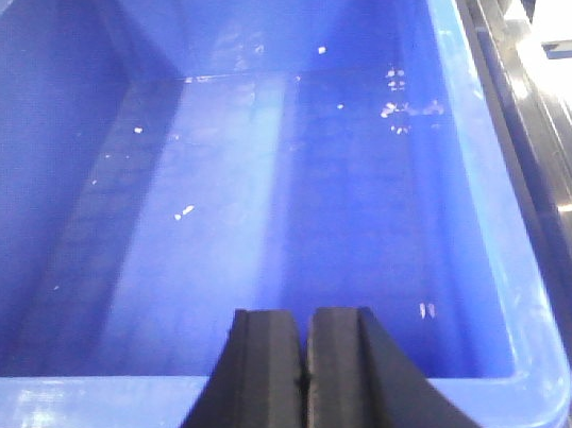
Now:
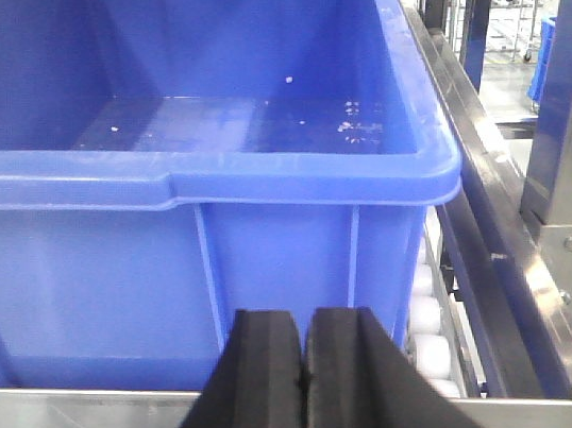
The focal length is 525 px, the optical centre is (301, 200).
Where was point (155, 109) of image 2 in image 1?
[179, 98]
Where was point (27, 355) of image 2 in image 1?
out of view
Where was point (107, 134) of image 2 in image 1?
[132, 138]
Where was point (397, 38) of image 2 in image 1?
[465, 103]
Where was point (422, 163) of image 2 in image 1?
[523, 393]
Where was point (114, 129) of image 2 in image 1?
[138, 130]
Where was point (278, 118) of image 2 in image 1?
[313, 102]
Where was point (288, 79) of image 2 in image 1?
[321, 49]
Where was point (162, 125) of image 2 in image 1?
[188, 121]
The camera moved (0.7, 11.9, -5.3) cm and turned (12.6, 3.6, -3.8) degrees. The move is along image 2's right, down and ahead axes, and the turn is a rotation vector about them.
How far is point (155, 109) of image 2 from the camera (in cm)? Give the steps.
In image 1: (179, 98)
Lens distortion: small
With the camera's turn undone = (179, 98) rotated by (-12.6, -3.6, 3.8) degrees = (150, 205)
Disparity in y = 205 - 109 = 96 px
Pixels from centre = 205 - 200 = 5 px
Depth = (focal length * move down - pixels from centre * move ahead) / disparity = (525 * 11.9 - 5 * (-5.3)) / 96 = (6247.5 - (-26.5)) / 96 = 6274 / 96 = 65.4 cm
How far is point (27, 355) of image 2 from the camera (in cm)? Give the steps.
In image 1: out of view, so can't triangulate
Estimated depth ≈ 29.5 cm
